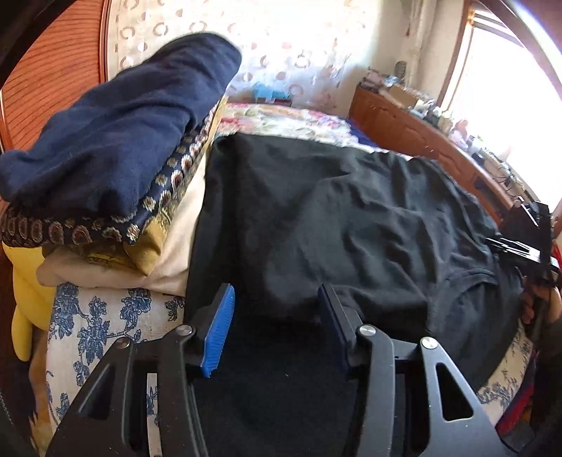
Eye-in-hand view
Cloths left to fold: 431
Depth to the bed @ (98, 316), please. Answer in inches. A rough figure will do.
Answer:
4 inches.
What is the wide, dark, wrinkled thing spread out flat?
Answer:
It is a piece of dark cloth.
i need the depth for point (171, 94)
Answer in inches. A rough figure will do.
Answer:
5 inches.
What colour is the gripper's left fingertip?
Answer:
The gripper's left fingertip is blue.
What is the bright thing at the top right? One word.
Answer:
Window
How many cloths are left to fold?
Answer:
There are 431 cloths left to fold.
